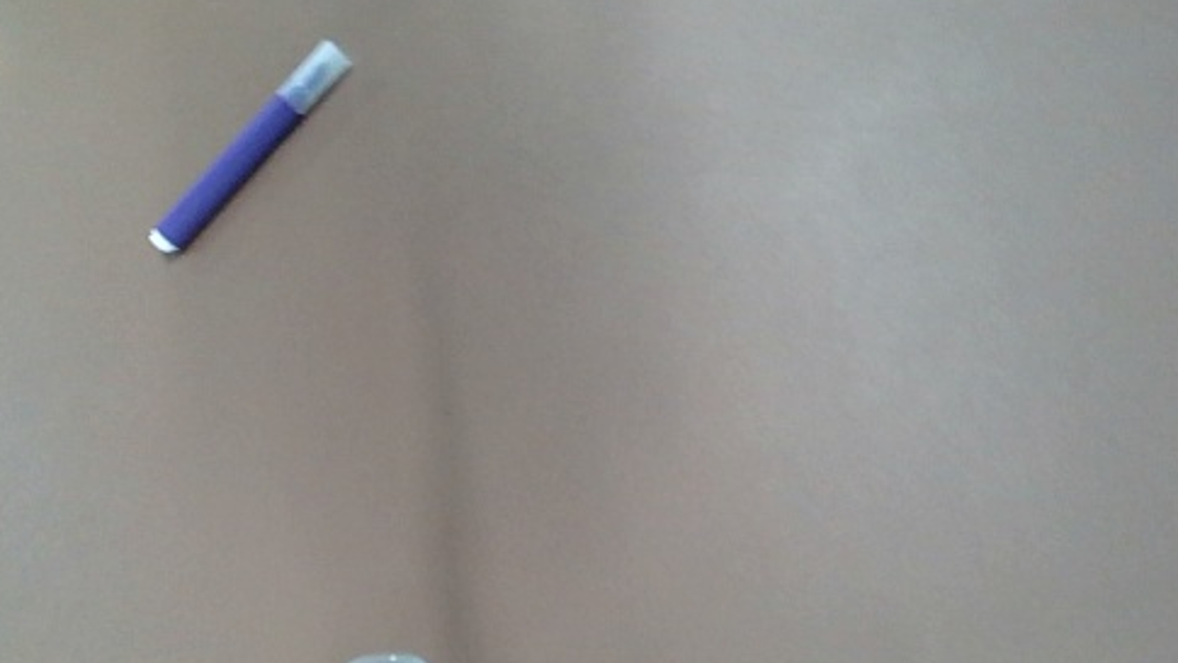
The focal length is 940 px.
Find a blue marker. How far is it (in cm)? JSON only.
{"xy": [329, 64], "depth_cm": 45.1}
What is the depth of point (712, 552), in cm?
34.2
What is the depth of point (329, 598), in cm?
39.9
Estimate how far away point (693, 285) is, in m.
0.36
